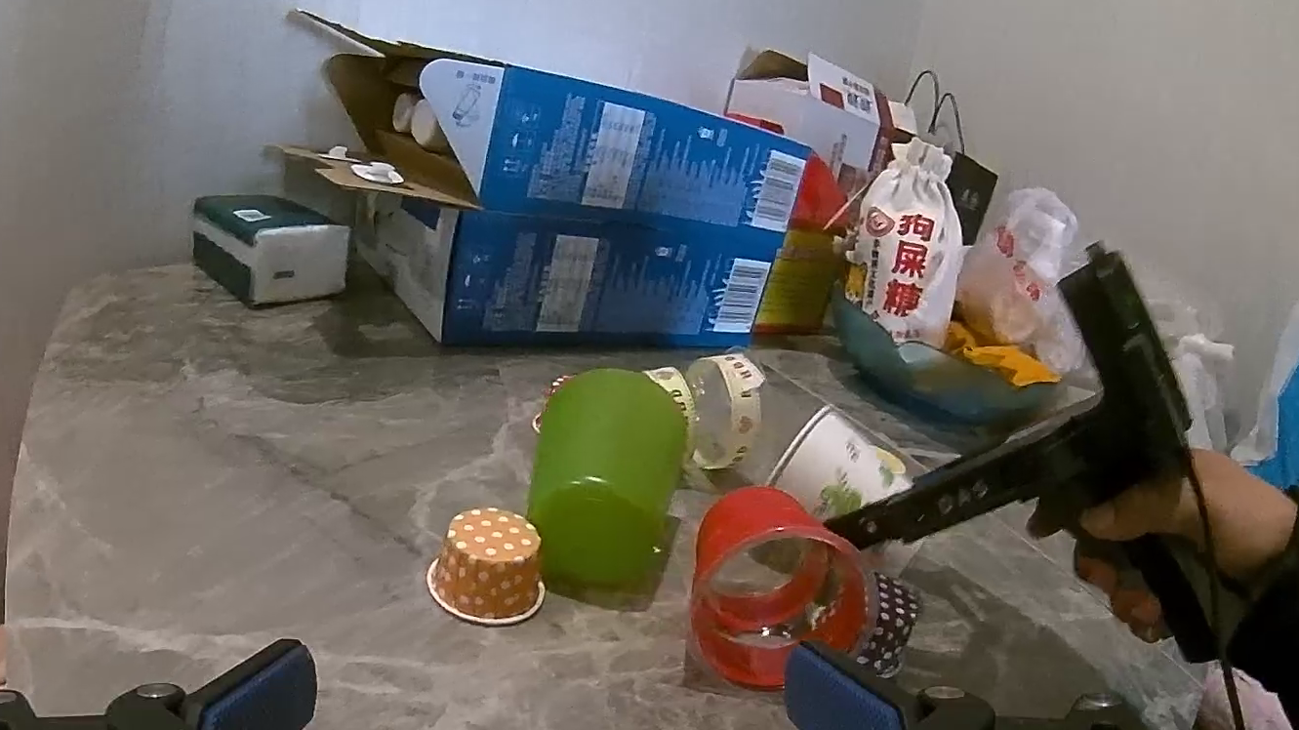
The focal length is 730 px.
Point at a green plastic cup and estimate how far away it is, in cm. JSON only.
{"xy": [610, 445], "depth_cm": 30.6}
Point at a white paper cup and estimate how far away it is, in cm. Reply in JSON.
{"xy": [832, 467], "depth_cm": 32.7}
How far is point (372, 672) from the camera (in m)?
0.251
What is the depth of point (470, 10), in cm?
61.5
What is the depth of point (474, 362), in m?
0.509
